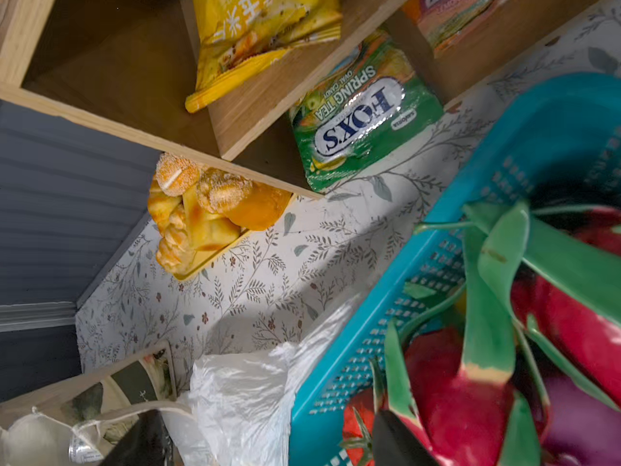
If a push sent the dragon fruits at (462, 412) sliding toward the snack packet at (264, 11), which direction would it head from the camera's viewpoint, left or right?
Left.
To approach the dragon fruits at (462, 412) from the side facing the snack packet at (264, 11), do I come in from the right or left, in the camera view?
Left.
